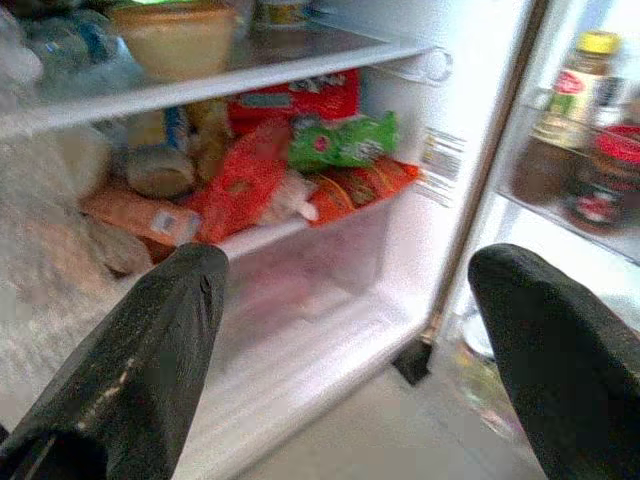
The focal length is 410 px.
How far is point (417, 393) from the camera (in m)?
0.791
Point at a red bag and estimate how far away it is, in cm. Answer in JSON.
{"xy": [232, 202], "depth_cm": 53.3}
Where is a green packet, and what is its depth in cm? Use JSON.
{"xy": [358, 140], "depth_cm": 57.4}
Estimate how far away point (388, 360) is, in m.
0.781
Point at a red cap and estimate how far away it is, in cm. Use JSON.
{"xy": [618, 145], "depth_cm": 38.8}
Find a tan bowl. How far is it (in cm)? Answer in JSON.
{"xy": [181, 39], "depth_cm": 37.7}
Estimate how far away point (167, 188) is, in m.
0.518
